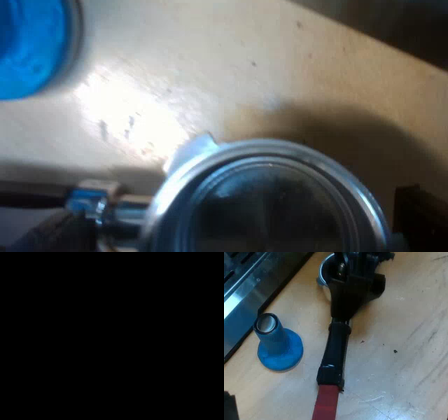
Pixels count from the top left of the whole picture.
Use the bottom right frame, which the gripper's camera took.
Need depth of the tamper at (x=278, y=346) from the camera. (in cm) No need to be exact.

Around 31 centimetres

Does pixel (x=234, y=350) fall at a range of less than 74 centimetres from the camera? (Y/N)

Y

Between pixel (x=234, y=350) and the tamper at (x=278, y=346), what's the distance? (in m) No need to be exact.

Around 0.07 metres

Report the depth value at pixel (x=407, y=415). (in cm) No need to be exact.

Around 31 centimetres

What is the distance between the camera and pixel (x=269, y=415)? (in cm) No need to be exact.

Around 32 centimetres

